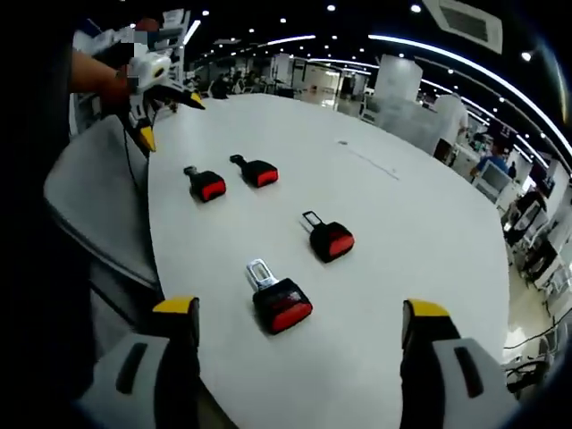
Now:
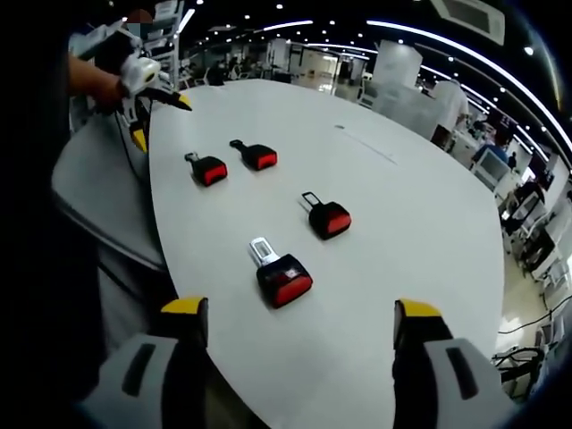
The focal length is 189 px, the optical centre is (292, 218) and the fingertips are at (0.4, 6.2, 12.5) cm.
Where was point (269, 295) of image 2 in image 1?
[266, 321]
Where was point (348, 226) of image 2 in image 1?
[350, 248]
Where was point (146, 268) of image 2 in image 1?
[139, 285]
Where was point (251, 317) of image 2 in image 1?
[247, 342]
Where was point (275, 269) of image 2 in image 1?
[273, 294]
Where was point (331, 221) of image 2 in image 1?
[332, 242]
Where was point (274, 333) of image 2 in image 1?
[272, 359]
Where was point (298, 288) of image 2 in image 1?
[297, 314]
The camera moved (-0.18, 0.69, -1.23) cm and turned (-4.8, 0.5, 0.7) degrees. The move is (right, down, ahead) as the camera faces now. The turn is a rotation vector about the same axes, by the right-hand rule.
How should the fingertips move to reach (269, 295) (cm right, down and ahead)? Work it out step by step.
In image 1: (266, 321)
Lens distortion: too large to triangulate
Depth by eye ≈ 18.9 cm
Right of the camera ≈ -2.4 cm
Down from the camera ≈ 8.2 cm
From the fingertips = (right, down, depth) - fingertips = (-2.4, 8.2, 18.9) - (0.4, 6.2, 12.5) = (-2.8, 2.0, 6.4) cm
Would closing now pinch that exact spot? no
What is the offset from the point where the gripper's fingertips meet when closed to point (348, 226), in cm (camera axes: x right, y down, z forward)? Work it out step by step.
In image 1: (350, 248)
Lens distortion: small
Corrected for the turn = (350, 248) rotated by (4.8, -0.5, -0.7) degrees = (348, 231)
Disparity in y = 231 - 226 = 5 px, too small to triangulate
Depth by eye ≈ 27.2 cm
Right of the camera ≈ 8.3 cm
Down from the camera ≈ 1.2 cm
From the fingertips = (right, down, depth) - fingertips = (8.3, 1.2, 27.2) - (0.4, 6.2, 12.5) = (7.9, -5.0, 14.7) cm
Would closing now pinch that exact spot? no
